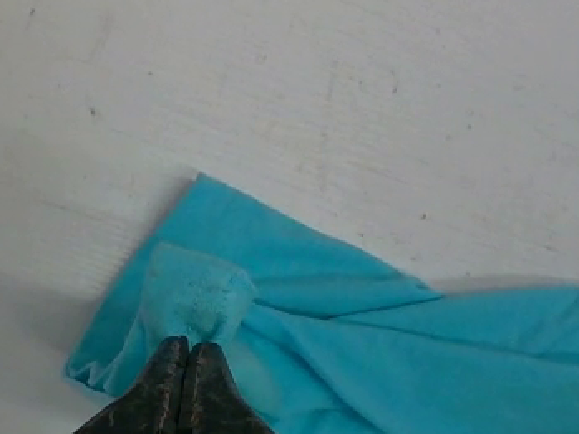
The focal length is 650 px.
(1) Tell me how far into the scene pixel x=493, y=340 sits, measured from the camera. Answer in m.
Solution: 0.313 m
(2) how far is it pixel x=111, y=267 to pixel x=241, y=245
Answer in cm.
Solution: 5.6 cm
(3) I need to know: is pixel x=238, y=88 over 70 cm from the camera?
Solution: no
